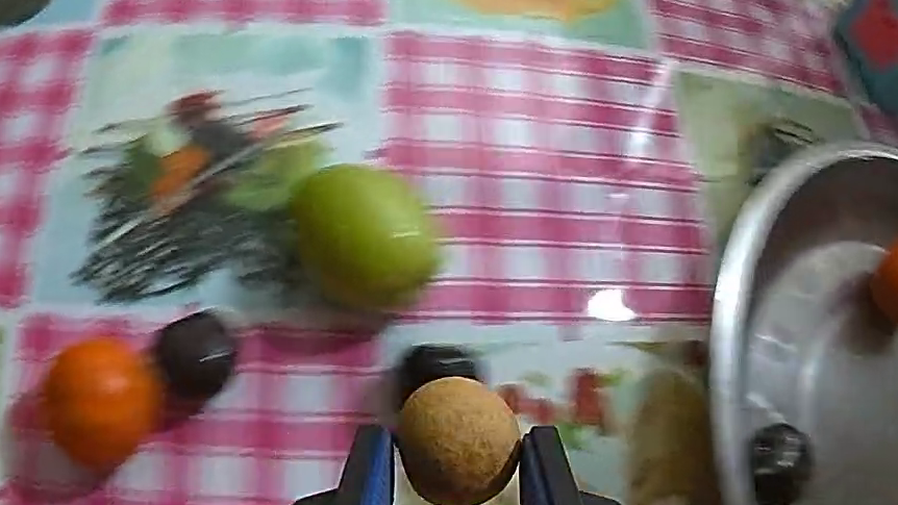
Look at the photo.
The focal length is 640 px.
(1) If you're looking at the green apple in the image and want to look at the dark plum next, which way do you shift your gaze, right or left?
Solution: left
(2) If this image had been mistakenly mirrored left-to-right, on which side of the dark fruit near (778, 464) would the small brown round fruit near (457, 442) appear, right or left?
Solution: right
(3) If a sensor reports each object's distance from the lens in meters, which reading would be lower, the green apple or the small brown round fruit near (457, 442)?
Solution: the small brown round fruit
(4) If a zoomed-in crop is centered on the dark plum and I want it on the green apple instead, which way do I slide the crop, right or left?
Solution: right
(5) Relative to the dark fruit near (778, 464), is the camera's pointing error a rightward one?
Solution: no
